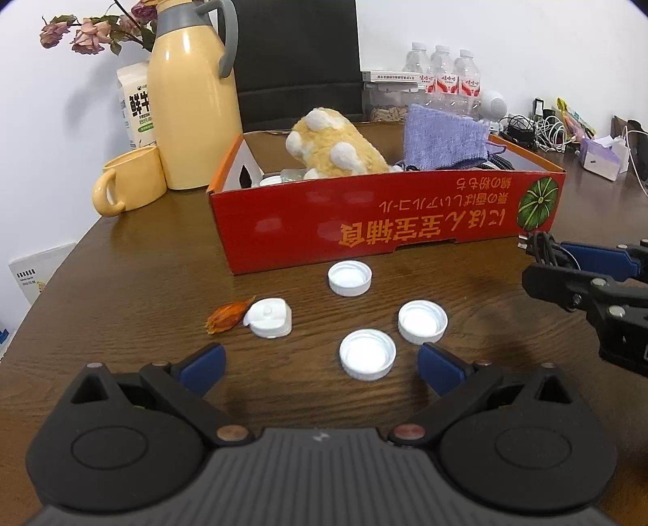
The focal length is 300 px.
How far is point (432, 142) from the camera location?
266mm

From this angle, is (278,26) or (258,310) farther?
(278,26)

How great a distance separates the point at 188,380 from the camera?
0.101 meters

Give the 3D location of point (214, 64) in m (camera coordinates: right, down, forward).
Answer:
(-0.150, -0.285, 0.329)

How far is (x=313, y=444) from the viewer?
0.054 metres

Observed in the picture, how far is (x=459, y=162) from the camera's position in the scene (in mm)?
229

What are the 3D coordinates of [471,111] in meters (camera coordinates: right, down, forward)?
(0.358, -0.383, 0.589)

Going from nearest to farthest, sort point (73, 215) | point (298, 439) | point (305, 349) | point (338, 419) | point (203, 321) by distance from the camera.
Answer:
point (298, 439) < point (338, 419) < point (305, 349) < point (203, 321) < point (73, 215)

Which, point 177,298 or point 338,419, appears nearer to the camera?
point 338,419

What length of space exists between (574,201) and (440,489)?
0.490 m

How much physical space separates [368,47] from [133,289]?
65.3 centimetres

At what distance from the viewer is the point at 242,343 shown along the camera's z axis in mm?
179

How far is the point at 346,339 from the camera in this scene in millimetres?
165

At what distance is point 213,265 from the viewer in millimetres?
252

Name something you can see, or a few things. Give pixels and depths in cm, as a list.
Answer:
- worktop (121, 259): 27.7 cm
- red box (364, 226): 22.2 cm

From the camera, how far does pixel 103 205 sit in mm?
330

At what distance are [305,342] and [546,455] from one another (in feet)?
0.488

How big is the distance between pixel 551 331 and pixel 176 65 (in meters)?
0.503
